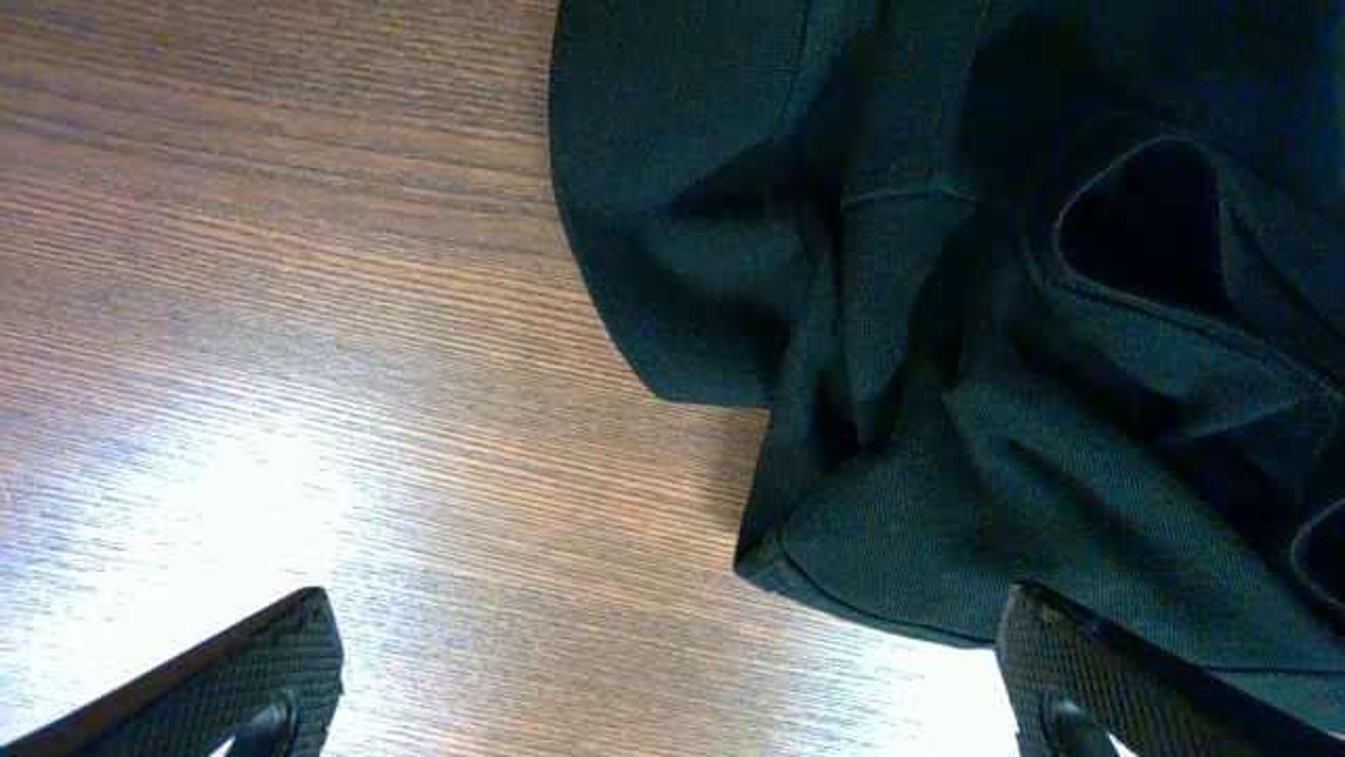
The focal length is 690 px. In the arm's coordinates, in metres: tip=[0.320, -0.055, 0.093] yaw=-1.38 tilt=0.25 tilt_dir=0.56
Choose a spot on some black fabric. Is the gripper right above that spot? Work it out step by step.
Black fabric: at (955, 221)
Going straight down, the gripper lands at: (704, 418)
Error right in the image ≈ 0.056 m
Error up in the image ≈ 0.055 m
Image right, in the arm's axes = (cos(yaw), sin(yaw)) = (cos(-1.38), sin(-1.38)) = (0.190, -0.982)
Image up, in the arm's axes = (-sin(yaw), cos(yaw)) = (0.982, 0.190)
Move = error right * image right + error up * image up = 0.056 * (0.190, -0.982) + 0.055 * (0.982, 0.190) = (0.065, -0.045) m
New position = tip + move = (0.320, -0.055) + (0.065, -0.045) = (0.385, -0.100) m
Distance to move = sqrt(0.065^2 + (-0.045)^2) = 0.079 m
Lined up (within 0.02 m)? 0.079 >= 0.02, so no
